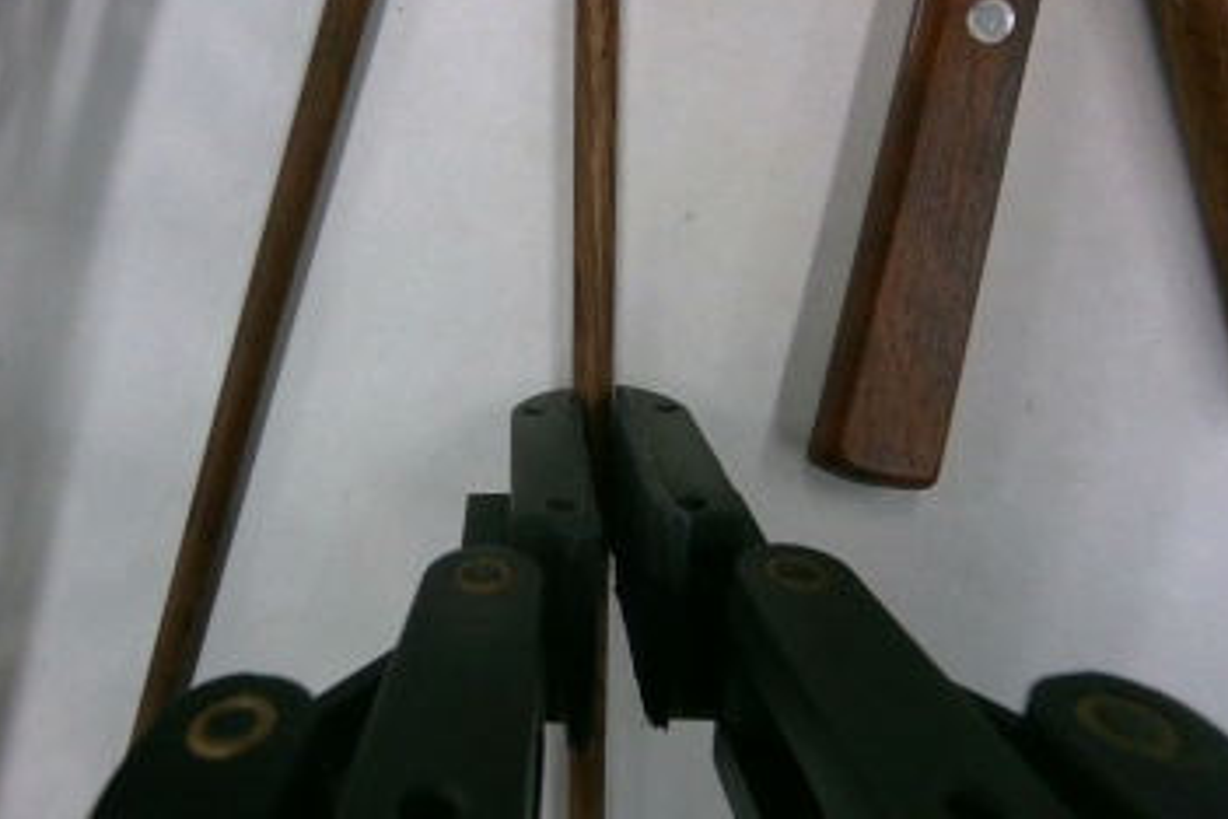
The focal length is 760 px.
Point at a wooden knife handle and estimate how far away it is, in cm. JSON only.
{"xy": [879, 435], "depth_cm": 9.9}
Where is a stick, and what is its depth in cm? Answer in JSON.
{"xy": [316, 110], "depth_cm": 11.0}
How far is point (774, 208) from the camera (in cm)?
10.9
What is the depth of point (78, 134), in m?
0.110
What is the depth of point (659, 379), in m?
0.109
